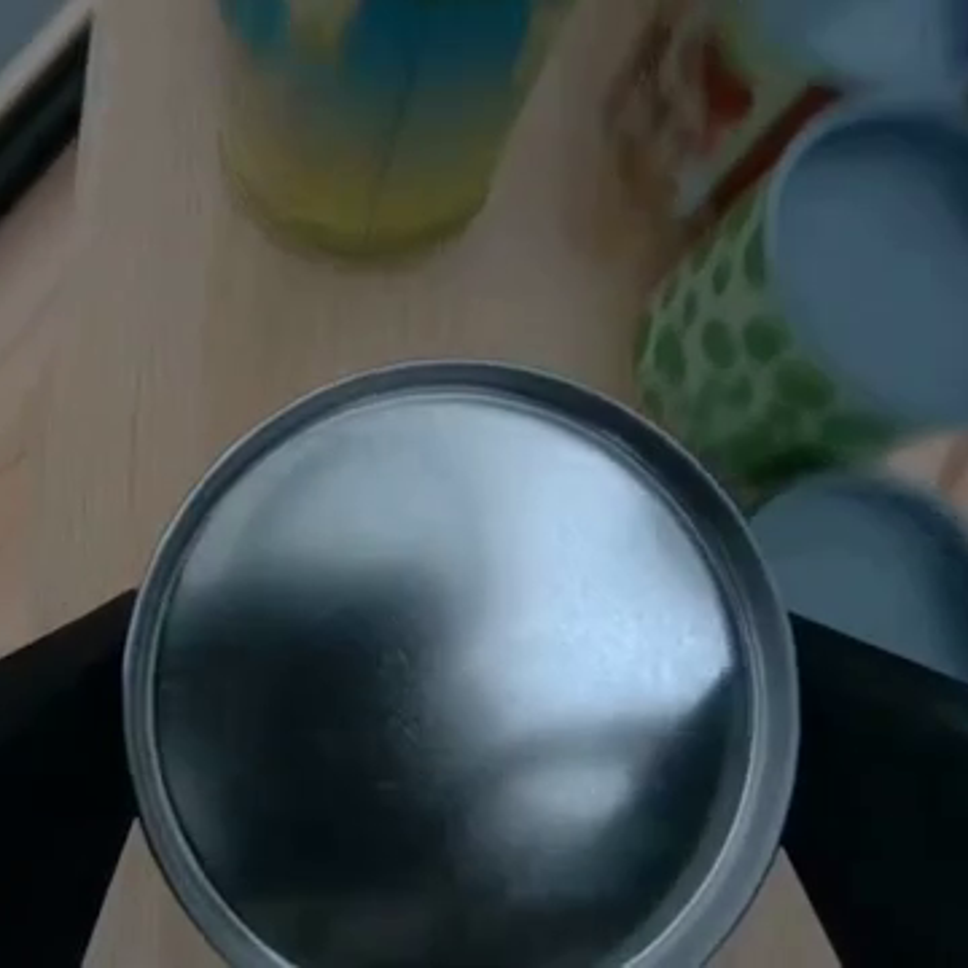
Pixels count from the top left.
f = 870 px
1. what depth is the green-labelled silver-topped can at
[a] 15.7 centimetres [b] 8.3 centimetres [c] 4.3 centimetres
a
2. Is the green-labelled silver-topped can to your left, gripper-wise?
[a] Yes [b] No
b
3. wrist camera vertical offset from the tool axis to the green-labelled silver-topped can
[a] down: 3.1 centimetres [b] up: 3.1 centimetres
b
